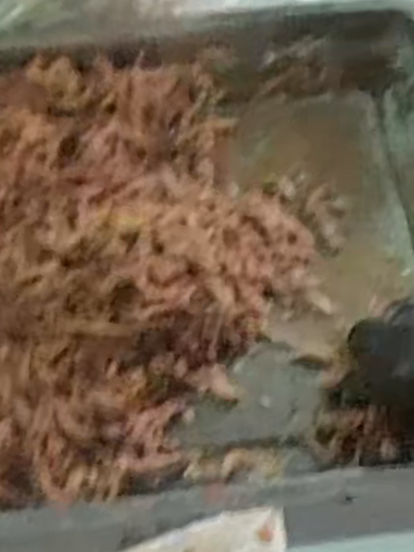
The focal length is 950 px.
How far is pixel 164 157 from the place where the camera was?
0.697 metres

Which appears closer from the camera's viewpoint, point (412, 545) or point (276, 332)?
point (412, 545)

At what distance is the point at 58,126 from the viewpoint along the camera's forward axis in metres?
0.675

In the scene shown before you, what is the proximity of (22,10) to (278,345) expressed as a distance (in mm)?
328

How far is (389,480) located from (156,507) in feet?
0.432

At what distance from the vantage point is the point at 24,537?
1.704ft

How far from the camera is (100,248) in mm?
612

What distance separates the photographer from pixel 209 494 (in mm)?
522

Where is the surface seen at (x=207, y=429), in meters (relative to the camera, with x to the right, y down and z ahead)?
(0.000, 0.095, 0.585)

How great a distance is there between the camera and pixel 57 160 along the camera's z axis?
66.7cm

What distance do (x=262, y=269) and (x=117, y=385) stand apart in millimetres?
131

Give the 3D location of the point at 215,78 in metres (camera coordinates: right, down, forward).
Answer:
(0.007, -0.152, 0.746)

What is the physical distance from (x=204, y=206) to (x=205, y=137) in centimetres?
6.8

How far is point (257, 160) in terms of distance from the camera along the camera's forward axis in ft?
2.263

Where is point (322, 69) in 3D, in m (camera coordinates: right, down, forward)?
(0.088, -0.156, 0.734)

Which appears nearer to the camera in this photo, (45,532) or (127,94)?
(45,532)

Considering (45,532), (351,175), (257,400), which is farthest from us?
(351,175)

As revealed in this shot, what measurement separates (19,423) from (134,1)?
350 mm

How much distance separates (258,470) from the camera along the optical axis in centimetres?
56.9

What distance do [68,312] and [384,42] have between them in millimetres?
327

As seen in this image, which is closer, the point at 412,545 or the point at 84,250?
the point at 412,545

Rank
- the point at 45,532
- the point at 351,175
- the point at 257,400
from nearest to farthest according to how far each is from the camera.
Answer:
1. the point at 45,532
2. the point at 257,400
3. the point at 351,175

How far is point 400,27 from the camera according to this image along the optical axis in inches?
28.63
